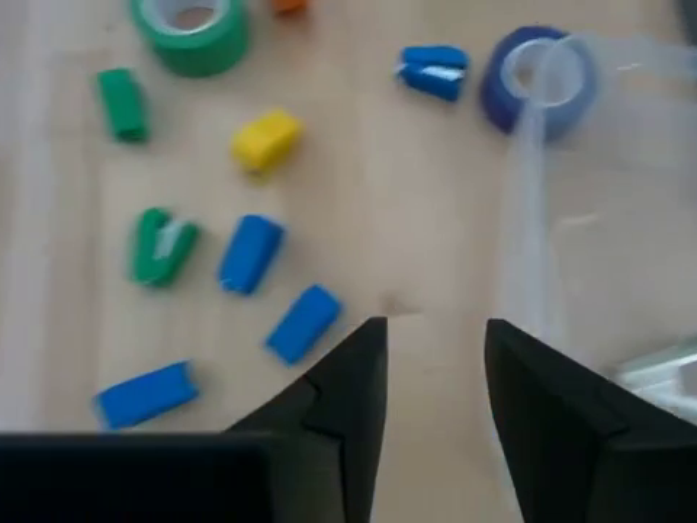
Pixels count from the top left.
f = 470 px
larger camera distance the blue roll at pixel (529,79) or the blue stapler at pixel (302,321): the blue roll
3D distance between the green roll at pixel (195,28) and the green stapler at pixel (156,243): 5 inches
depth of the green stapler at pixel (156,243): 9 inches
